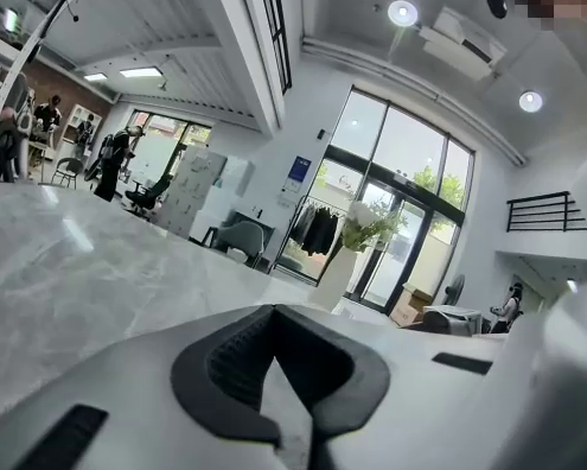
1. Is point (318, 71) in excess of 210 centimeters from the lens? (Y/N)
Y
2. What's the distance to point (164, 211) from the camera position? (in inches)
114.4 inches
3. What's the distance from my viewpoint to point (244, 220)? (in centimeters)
309.7 centimeters
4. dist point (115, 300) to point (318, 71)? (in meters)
4.856 meters
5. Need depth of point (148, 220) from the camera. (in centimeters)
300.7 centimeters
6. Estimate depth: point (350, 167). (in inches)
135.8 inches
